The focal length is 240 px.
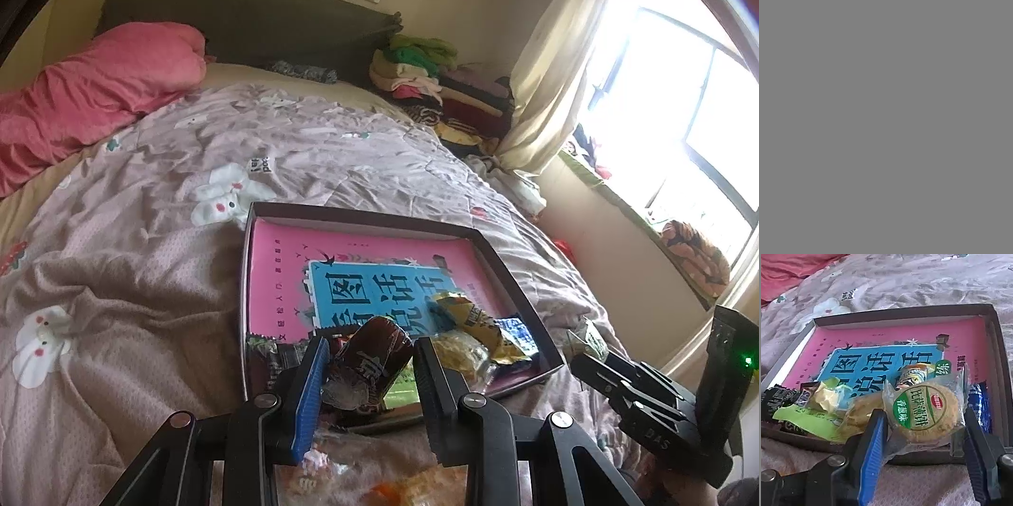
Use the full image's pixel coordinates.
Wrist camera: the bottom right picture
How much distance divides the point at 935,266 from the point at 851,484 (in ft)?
2.11

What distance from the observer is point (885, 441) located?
11.4cm

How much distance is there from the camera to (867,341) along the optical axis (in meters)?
0.35

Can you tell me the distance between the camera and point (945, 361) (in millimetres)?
279

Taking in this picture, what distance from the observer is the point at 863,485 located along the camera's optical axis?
0.08 m

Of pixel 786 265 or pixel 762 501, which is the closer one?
pixel 762 501

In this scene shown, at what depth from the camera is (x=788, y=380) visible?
332mm

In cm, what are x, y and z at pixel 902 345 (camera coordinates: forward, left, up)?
(32.3, -2.0, 4.7)

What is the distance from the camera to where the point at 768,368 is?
0.34m

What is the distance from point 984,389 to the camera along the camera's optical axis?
20.7 cm

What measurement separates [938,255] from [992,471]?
746 millimetres

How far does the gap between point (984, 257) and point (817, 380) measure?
59.4 cm

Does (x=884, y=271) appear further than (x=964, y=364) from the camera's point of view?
Yes

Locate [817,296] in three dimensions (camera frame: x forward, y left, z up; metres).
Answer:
(0.576, 0.189, 0.212)

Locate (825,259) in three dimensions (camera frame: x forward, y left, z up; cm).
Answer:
(84.1, 26.2, 46.7)

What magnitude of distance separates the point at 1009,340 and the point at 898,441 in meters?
0.24

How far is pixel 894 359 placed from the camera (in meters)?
0.31

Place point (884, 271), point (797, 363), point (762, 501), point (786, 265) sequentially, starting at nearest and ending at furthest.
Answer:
point (762, 501) < point (797, 363) < point (884, 271) < point (786, 265)

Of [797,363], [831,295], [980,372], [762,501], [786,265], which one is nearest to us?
[762,501]

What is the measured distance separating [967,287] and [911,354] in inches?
9.97

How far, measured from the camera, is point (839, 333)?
389 millimetres

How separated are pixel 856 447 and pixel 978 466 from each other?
0.05 meters

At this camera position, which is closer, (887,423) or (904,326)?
(887,423)
